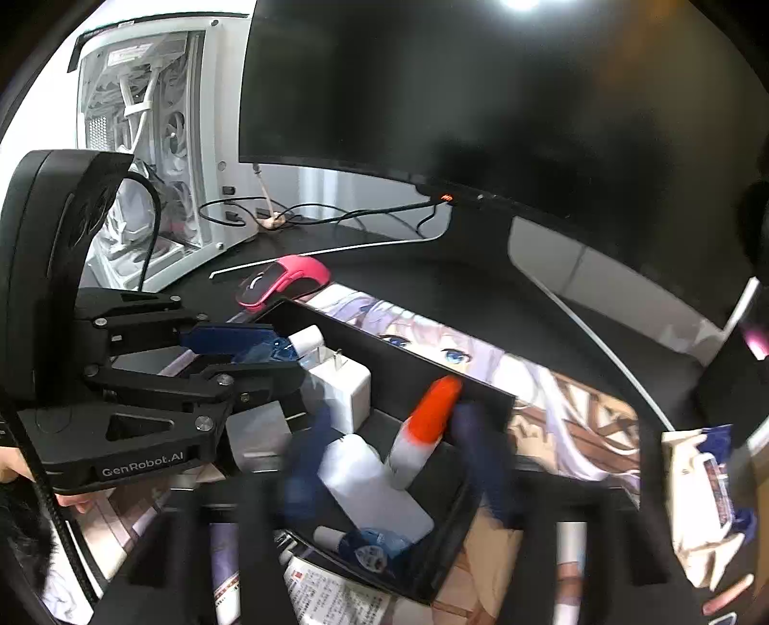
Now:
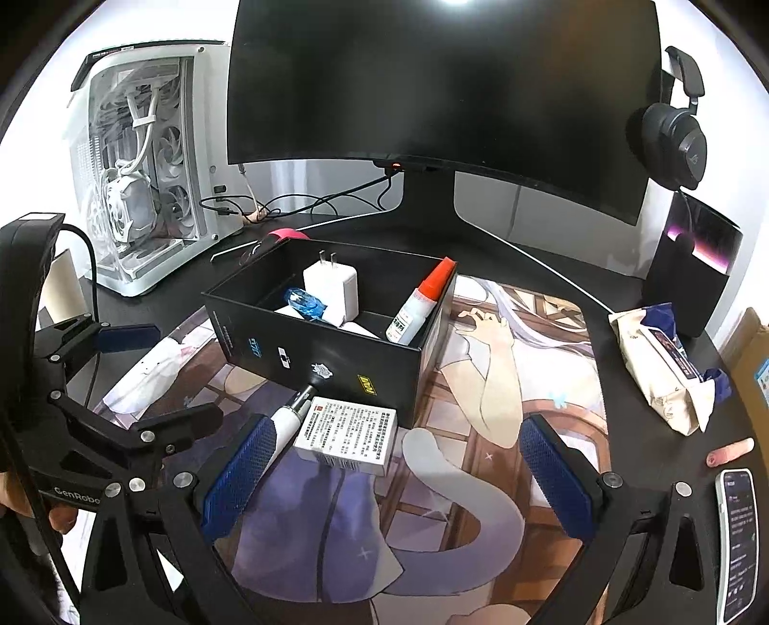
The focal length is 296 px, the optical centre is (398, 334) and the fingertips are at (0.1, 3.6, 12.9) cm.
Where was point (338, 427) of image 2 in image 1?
[318, 604]
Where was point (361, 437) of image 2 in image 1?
[345, 620]
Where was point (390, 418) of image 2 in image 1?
[383, 604]
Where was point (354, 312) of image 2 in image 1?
[365, 414]
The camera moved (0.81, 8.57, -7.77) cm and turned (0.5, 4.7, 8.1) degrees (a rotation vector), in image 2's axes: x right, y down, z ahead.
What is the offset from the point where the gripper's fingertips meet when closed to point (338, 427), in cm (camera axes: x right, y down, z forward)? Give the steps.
Same point in image 1: (318, 604)
Lens distortion: too large to triangulate
Depth ≈ 17.2 cm
Right of the camera ≈ -3.7 cm
Down from the camera ≈ 5.6 cm
Offset = (right, down, depth) - fingertips = (-3.7, 5.6, 17.2) - (0.1, 3.6, 12.9) = (-3.8, 2.0, 4.3) cm
Between the fingers? no
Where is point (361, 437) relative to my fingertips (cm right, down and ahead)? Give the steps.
Same point in image 1: (345, 620)
Lens distortion: too large to triangulate
Depth ≈ 16.7 cm
Right of the camera ≈ -2.2 cm
Down from the camera ≈ 6.1 cm
Offset = (right, down, depth) - fingertips = (-2.2, 6.1, 16.7) - (0.1, 3.6, 12.9) = (-2.3, 2.5, 3.8) cm
Between the fingers? no
